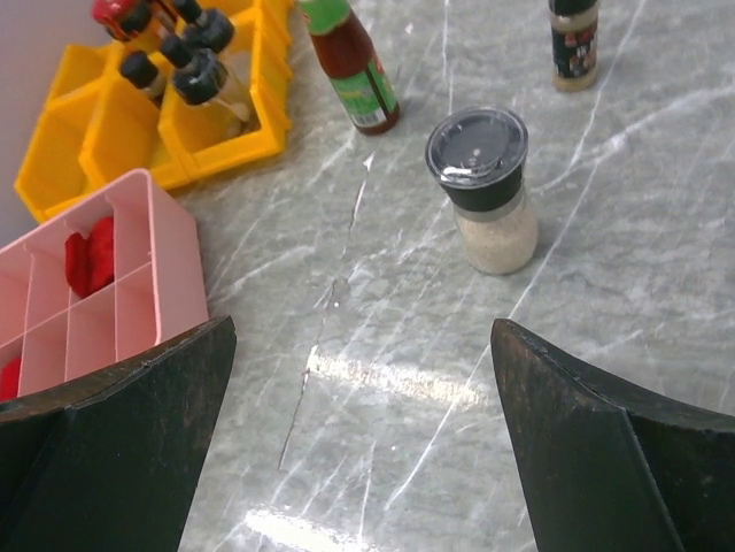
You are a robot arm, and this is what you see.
**Question:** Does point 123,501 appear closer to the camera than point 711,304 in this picture? Reply YES or NO.
**Answer:** YES

**Question:** Please compute the straight-line distance between point 358,507 and point 74,82. (Unit: centimeters)
**Answer:** 74 centimeters

**Question:** What is the depth value of point 109,496 in centimeters?
**Answer:** 8 centimeters

**Question:** is point 525,30 behind point 74,82 depth-wise
Reply YES or NO.
**Answer:** NO

